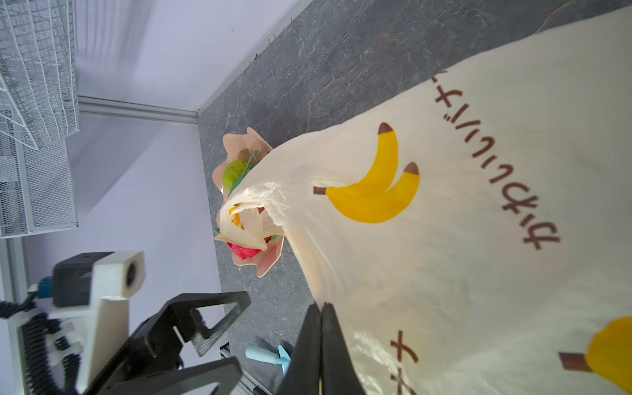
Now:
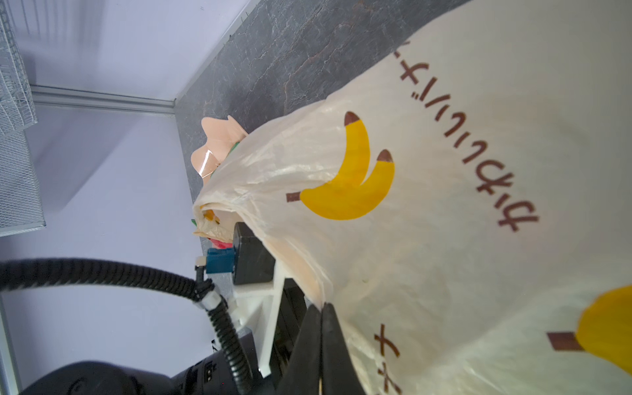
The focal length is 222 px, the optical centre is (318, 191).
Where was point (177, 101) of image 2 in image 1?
[200, 112]
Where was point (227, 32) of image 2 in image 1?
[254, 51]
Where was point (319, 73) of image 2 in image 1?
[343, 94]
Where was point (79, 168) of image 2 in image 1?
[108, 172]
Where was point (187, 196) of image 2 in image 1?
[204, 203]
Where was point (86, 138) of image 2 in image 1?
[116, 144]
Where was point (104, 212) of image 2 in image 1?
[128, 215]
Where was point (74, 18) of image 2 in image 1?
[118, 38]
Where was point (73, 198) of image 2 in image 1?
[101, 201]
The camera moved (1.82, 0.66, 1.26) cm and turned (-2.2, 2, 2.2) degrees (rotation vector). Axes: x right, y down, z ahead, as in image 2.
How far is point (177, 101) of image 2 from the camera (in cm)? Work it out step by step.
In image 1: (200, 112)
Lens distortion: small
Corrected for the turn = (200, 112) rotated by (2.2, -2, -2.2) degrees = (185, 105)
Parallax in x = 185 − 177 = 8 px, too small to triangulate
Depth by eye ≈ 66.0 cm
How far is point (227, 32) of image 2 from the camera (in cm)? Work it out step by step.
In image 1: (254, 51)
Lens distortion: small, but non-square pixels can throw off triangulation
Depth by eye ≈ 42.7 cm
